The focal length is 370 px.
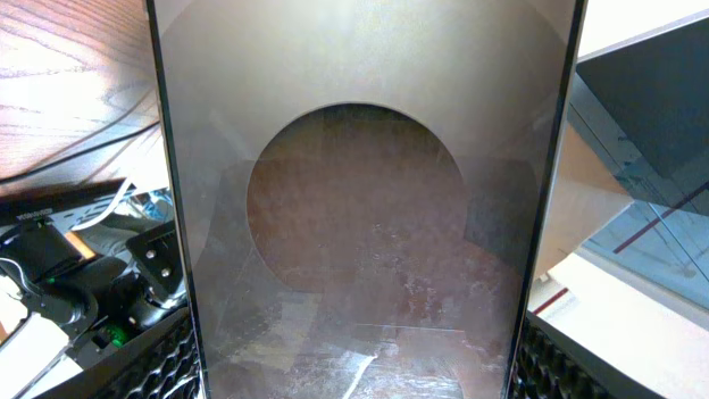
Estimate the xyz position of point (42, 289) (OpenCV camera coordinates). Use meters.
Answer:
(-0.328, 0.094, 0.387)

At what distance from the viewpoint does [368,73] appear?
2.78 inches

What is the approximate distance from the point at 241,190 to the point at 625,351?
2.755 m

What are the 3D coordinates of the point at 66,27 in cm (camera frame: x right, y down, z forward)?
(-21.7, -12.9, 27.6)

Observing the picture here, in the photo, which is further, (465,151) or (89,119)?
(89,119)

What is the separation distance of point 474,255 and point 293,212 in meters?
0.041

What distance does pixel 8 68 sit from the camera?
0.882 feet

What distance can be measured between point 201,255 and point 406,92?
57 millimetres

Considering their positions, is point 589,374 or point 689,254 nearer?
point 589,374

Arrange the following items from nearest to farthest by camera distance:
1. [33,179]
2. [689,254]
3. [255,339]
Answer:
[255,339]
[33,179]
[689,254]

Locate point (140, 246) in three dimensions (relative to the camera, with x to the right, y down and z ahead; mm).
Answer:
(-189, 41, 325)

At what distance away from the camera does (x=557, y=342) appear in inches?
3.03

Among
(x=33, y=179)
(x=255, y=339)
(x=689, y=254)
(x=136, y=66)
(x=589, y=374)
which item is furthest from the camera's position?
(x=689, y=254)

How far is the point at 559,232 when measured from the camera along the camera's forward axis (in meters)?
0.906

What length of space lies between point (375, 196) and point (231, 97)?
35 mm

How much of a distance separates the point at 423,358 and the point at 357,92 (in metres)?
0.065

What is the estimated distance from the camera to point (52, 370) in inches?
15.74

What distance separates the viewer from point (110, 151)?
49.1 centimetres

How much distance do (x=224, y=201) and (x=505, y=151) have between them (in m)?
0.060

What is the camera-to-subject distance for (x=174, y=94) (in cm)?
7.2

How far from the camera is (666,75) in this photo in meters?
0.645

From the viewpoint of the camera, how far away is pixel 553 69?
69mm
